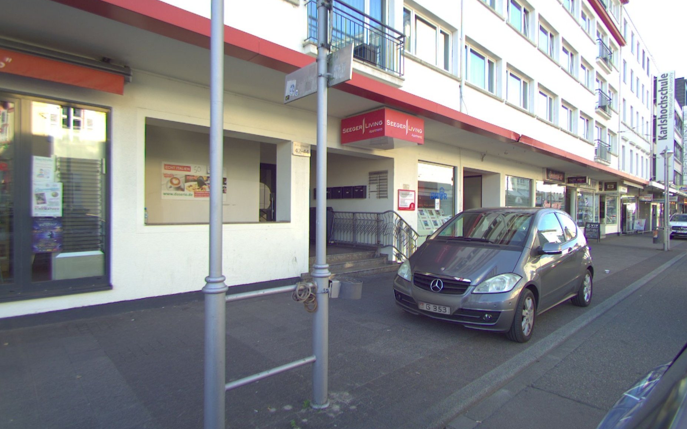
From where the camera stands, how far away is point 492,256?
4.52 m

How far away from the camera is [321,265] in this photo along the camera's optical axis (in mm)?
7785

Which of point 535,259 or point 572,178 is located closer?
point 535,259

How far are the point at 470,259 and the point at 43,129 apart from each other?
13.2m

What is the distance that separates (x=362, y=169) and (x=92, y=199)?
6.34 metres

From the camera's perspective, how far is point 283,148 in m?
7.16

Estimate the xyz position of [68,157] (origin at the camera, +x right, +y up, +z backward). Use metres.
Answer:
(-3.61, 0.72, -4.80)

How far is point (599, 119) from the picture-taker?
2227cm

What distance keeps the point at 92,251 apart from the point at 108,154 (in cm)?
128

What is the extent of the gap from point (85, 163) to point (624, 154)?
30.9 m

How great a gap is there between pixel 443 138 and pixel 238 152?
548 cm

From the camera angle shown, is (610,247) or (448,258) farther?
(610,247)

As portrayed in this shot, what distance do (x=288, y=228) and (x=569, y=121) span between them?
58.5 ft

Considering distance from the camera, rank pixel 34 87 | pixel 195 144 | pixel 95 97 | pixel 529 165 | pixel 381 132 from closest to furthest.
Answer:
pixel 34 87, pixel 95 97, pixel 381 132, pixel 195 144, pixel 529 165

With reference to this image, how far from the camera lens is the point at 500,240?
4818 millimetres

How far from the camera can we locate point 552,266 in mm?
4846

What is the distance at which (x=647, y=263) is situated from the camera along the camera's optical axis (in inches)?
443

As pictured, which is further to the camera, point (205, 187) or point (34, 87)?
point (205, 187)

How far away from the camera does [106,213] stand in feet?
16.5

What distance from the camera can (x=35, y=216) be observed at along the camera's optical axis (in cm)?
453

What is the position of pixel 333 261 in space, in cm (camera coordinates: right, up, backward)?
(-23, -99, -814)

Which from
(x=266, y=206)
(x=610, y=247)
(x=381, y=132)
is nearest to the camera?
(x=381, y=132)

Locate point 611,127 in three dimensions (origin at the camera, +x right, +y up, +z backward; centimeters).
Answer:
(1750, 546, -2420)
